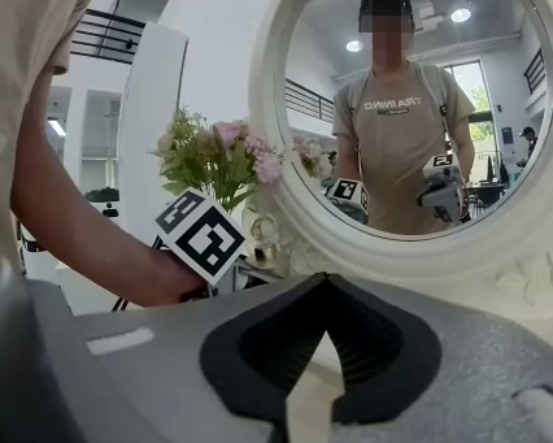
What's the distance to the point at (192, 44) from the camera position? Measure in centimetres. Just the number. 76.0
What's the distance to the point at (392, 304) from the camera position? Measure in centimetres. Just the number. 7.1
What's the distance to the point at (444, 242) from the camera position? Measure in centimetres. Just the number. 17.5
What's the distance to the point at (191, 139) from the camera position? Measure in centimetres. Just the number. 29.7
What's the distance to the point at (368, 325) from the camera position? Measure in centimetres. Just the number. 7.3
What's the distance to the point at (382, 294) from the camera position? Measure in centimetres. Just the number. 8.0
